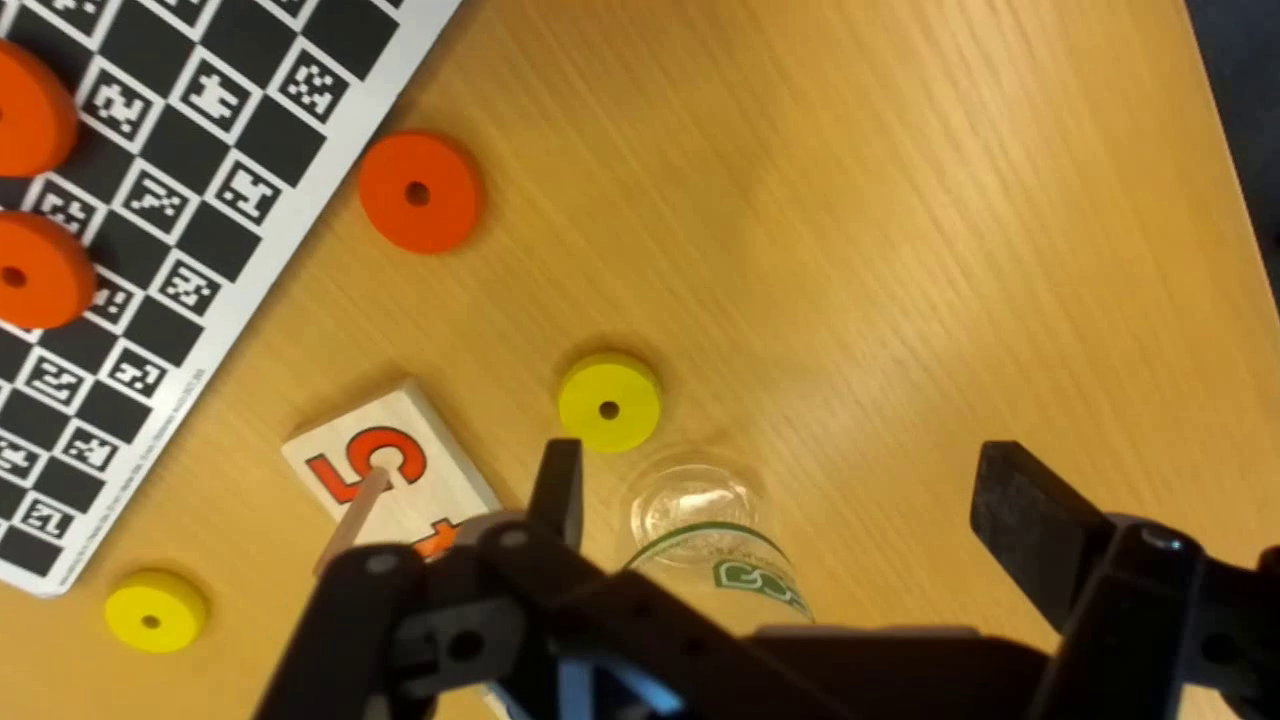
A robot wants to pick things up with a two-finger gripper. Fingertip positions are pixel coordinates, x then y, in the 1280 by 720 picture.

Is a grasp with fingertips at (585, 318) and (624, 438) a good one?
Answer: No

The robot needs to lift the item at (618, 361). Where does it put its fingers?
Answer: [[560, 426], [661, 351]]

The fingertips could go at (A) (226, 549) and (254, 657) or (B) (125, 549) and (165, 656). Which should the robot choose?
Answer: B

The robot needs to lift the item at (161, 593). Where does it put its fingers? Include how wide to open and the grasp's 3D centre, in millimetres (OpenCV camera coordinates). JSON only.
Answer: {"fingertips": [[137, 549], [185, 656]], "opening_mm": 58, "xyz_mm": [-198, 99, 303]}

